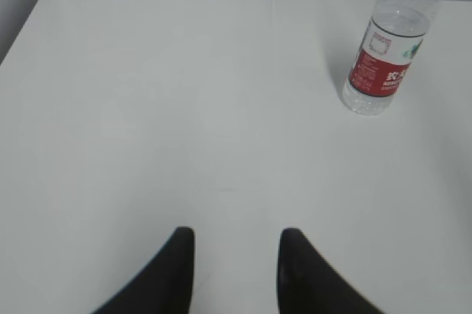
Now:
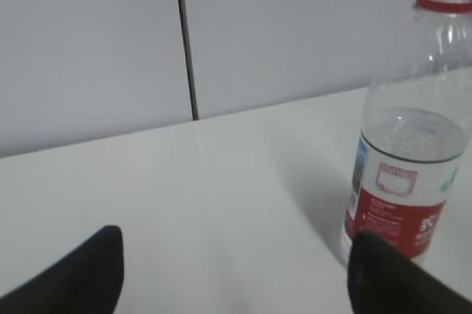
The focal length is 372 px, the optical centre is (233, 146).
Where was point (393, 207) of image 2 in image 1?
[374, 61]
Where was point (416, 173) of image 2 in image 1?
[390, 41]
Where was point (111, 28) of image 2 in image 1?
out of view
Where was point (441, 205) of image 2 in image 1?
[403, 66]
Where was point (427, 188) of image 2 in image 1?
[395, 52]
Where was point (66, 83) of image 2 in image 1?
out of view
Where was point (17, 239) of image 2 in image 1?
[152, 42]
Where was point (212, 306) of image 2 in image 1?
[260, 99]
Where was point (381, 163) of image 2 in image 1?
[374, 32]
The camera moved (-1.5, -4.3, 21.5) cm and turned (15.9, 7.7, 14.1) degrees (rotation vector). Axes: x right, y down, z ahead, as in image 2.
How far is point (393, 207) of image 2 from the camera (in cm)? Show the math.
Same point in image 1: (374, 61)
Lens distortion: small
Without the rotation = (374, 61) rotated by (-15.9, -7.7, -14.1) degrees = (305, 142)
Disparity in x = 305 - 393 = -88 px
Pixels from centre = 305 - 233 = 72 px
Depth = (focal length * move right - pixels from centre * move ahead) / disparity = (372 * (-1.5) - 72 * 21.5) / (-88) = (-558 - 1548) / (-88) = -2106 / (-88) = 23.9 cm
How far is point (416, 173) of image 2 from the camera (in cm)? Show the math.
Same point in image 1: (390, 41)
Lens distortion: small
Without the rotation = (390, 41) rotated by (-15.9, -7.7, -14.1) degrees = (313, 122)
Disparity in x = 313 - 416 = -103 px
Pixels from centre = 313 - 233 = 80 px
Depth = (focal length * move right - pixels from centre * move ahead) / disparity = (372 * (-1.5) - 80 * 21.5) / (-103) = (-558 - 1720) / (-103) = -2278 / (-103) = 22.1 cm
